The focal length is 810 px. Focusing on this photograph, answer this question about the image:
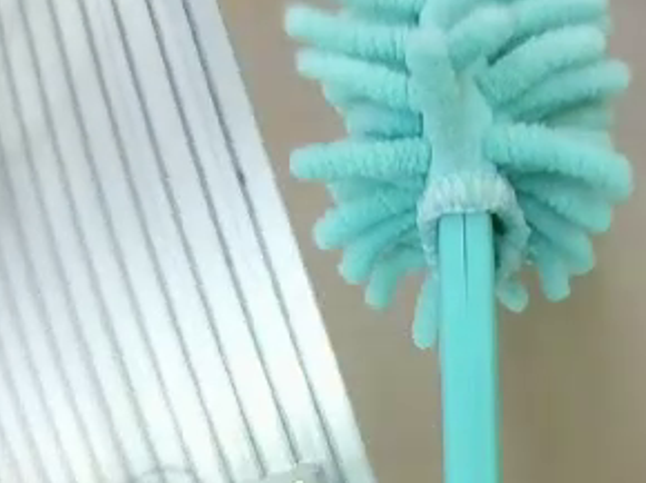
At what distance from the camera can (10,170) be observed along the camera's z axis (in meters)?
0.678

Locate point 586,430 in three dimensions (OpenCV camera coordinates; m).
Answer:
(0.136, 0.096, 0.396)

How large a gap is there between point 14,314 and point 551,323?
477mm

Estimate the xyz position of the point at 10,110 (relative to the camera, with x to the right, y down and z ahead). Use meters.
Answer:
(-0.275, -0.122, 0.680)

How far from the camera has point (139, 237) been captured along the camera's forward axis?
0.631m

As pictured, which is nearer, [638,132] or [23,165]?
[638,132]

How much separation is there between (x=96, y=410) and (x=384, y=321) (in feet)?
1.078

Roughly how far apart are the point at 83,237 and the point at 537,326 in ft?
1.285

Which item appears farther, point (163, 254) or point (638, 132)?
point (163, 254)

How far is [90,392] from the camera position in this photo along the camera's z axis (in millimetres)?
658

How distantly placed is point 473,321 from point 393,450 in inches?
12.61

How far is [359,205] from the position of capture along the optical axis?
15.9 cm

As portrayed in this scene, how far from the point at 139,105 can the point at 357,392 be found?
308 millimetres

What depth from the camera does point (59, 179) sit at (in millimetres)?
656

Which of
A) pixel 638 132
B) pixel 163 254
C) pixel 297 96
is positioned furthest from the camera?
pixel 163 254

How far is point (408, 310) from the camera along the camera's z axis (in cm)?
43.1

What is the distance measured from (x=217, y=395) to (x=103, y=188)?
188mm

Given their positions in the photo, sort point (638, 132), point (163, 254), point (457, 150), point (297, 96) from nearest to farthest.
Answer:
point (457, 150), point (638, 132), point (297, 96), point (163, 254)

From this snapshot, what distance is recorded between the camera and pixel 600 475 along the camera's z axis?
39.3 cm

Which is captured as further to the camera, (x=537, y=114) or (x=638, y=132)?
(x=638, y=132)

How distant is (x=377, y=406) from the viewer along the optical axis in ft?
1.447

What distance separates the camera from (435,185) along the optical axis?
0.466ft

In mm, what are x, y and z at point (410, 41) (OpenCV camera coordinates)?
(15, -36, 143)
